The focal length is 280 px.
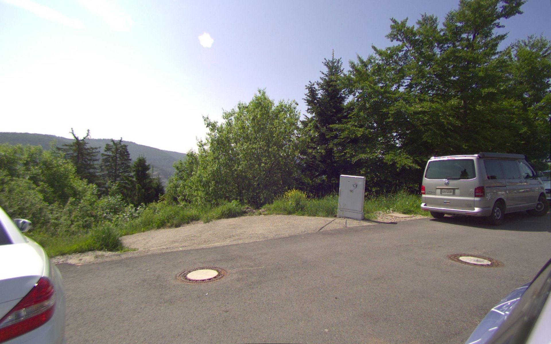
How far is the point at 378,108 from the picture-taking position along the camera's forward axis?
49.6 feet

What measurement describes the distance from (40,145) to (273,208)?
42.3 ft

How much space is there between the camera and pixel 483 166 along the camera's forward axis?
25.6 feet

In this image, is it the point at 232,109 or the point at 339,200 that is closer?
the point at 339,200

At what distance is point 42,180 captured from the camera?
43.7 feet

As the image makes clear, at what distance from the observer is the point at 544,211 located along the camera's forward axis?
939cm

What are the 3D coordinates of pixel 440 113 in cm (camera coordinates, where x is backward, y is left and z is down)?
(-1201, -712, -223)

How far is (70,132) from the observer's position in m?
50.9

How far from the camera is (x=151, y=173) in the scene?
35.4 metres

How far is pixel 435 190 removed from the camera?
8.63m

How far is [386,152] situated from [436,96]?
10.2ft

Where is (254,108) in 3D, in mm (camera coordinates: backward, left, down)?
(-14369, 887, -2943)

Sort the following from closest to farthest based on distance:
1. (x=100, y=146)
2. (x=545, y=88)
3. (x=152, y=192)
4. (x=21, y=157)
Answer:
(x=21, y=157) → (x=545, y=88) → (x=152, y=192) → (x=100, y=146)

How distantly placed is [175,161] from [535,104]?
27823 mm

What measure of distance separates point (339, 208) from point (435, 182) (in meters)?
2.97

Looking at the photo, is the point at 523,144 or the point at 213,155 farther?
the point at 523,144

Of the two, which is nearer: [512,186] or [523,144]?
[512,186]

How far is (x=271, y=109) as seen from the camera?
52.1 feet

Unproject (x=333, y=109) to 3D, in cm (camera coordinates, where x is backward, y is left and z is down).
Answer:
(-1584, -342, -319)

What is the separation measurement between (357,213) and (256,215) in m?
3.25

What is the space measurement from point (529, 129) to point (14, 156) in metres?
26.3

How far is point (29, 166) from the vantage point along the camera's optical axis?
44.0ft

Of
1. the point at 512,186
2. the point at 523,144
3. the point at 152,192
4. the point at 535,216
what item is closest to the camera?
the point at 512,186
